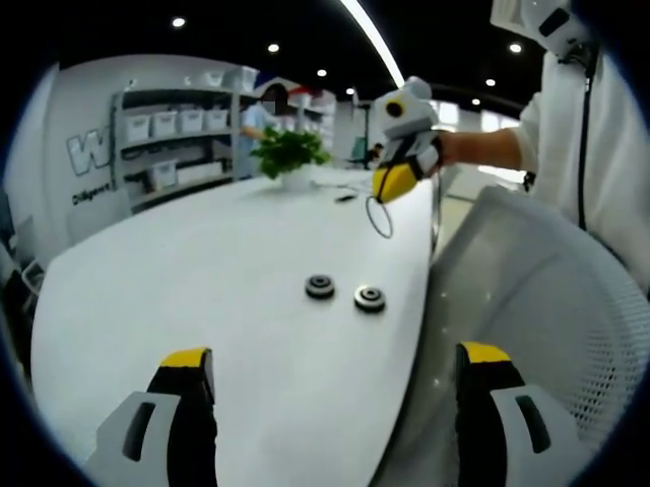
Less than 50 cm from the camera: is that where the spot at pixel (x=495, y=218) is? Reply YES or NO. YES
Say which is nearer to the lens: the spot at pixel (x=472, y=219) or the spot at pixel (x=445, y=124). the spot at pixel (x=472, y=219)
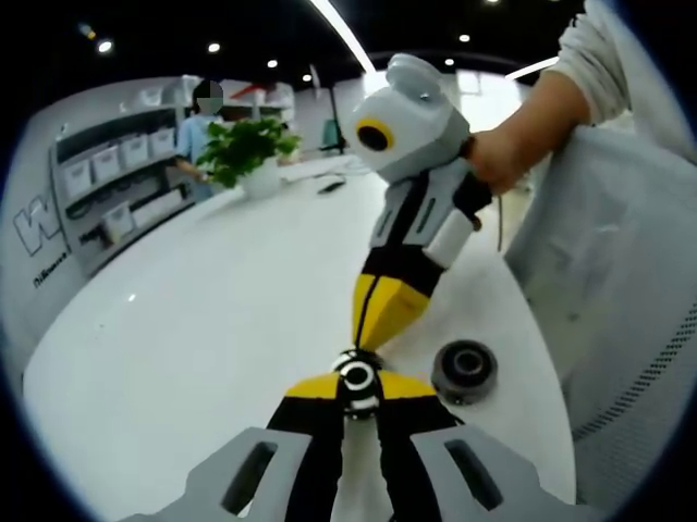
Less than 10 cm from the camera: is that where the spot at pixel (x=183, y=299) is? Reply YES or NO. NO
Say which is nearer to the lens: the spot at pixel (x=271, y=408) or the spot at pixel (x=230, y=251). the spot at pixel (x=271, y=408)
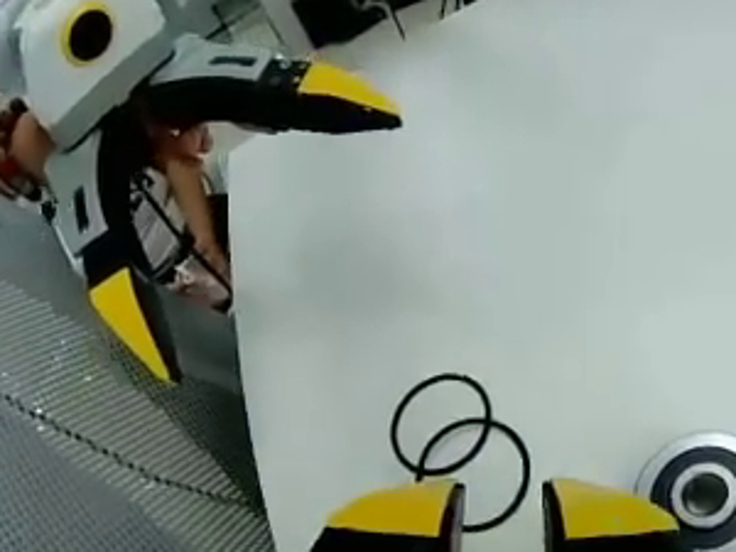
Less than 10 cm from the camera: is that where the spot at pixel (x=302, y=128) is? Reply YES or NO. NO
